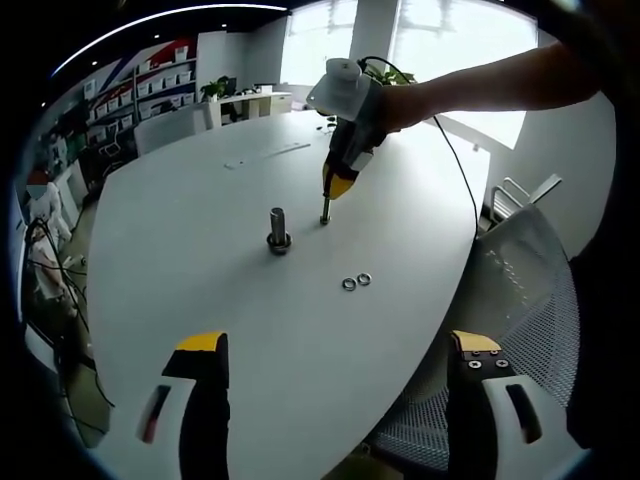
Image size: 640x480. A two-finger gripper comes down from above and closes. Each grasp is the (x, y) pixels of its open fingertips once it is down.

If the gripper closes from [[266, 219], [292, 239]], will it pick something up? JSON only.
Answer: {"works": true}

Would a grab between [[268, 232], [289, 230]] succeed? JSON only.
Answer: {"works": true}

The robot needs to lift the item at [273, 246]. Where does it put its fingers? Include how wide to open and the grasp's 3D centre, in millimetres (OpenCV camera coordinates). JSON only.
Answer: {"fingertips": [[264, 229], [293, 229]], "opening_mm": 42, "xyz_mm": [-74, -21, 289]}

